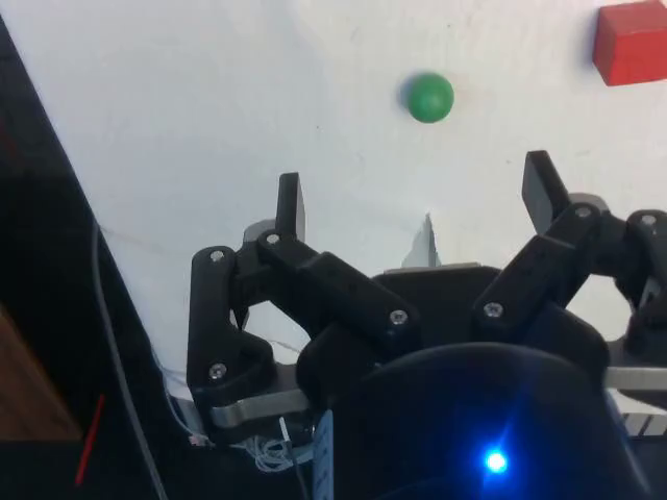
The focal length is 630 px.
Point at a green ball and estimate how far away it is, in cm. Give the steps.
Position in the image: (431, 93)
Edges: (430, 73), (430, 122)
Span in the image = 122 - 73 = 49 px
Actual span ≈ 4.2 cm
Depth = focal length * actual span / span in the image = 630 * 4.2 / 49 = 54.0 cm
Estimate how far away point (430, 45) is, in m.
0.56
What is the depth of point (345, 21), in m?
0.55
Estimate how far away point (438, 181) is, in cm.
66.8
